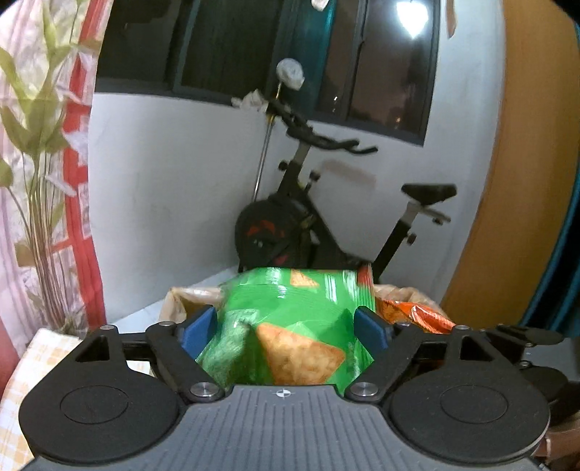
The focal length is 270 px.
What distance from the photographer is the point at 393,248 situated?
108.7 cm

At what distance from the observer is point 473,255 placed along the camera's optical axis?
0.656 metres

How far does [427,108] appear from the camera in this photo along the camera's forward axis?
3.562ft

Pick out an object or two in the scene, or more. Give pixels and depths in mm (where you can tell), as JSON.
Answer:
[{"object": "exercise bike", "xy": [315, 221], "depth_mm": 1263}, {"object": "green snack bag", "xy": [290, 326], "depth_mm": 121}, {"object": "checked bench", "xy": [21, 366]}]

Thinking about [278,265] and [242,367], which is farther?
[278,265]

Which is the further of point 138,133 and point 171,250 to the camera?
point 171,250

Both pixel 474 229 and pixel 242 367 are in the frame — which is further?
pixel 474 229

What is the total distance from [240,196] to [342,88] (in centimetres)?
90.3

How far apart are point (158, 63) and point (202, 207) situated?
0.767 metres

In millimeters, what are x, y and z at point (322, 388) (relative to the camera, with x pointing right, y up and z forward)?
(10, -36, 61)

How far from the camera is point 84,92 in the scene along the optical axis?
419mm

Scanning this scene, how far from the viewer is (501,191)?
56.9 centimetres

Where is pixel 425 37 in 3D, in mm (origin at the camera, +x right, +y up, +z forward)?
(788, 1149, 1010)

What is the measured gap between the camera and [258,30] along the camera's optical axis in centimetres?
129.5

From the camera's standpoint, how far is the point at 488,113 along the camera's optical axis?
88.8 cm

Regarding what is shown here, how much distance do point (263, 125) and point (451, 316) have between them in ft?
4.573

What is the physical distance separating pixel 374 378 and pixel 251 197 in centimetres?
161.5

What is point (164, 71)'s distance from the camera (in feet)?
3.240
